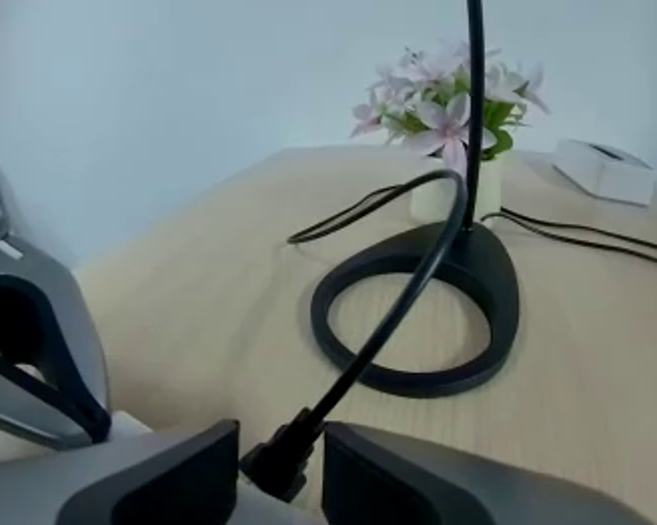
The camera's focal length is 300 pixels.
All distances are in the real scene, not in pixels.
pixel (x=371, y=285) to pixel (x=249, y=327) straight line: 4 in
sensor-to-pixel (x=245, y=361) distance: 7 in
pixel (x=217, y=409) or pixel (x=105, y=271) in front: pixel (x=217, y=409)
camera range to pixel (x=371, y=285): 10 in
extra depth of pixel (x=293, y=275) over pixel (x=249, y=327): 2 in
pixel (x=337, y=209) distance to camera: 16 in
